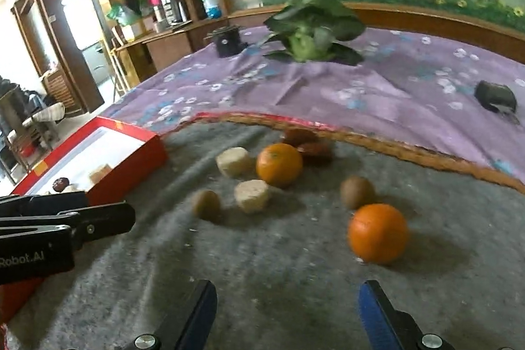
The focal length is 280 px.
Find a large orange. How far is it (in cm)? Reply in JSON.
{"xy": [377, 233], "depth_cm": 14.2}
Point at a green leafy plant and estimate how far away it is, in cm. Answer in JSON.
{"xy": [309, 26], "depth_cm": 34.4}
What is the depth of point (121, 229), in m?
0.146
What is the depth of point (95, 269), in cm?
18.5
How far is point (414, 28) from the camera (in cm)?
89.6
